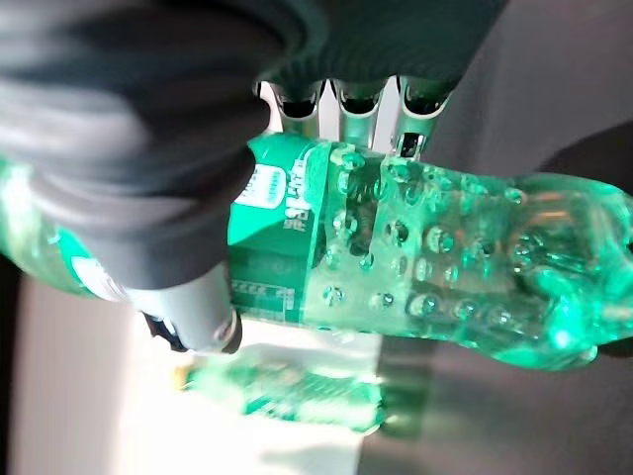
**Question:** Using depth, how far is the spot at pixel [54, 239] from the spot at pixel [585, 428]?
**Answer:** 24.4 centimeters

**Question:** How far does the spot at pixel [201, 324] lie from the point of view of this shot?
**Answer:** 9.2 centimeters

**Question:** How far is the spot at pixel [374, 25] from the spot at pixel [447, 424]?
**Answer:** 25.4 centimeters

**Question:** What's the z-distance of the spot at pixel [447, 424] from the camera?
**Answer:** 22.8 centimeters

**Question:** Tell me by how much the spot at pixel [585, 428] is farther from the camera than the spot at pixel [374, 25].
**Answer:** 7.9 centimeters

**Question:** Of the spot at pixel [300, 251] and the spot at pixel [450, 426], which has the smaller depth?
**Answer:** the spot at pixel [300, 251]

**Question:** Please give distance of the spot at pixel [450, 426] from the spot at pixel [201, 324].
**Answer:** 21.7 centimeters

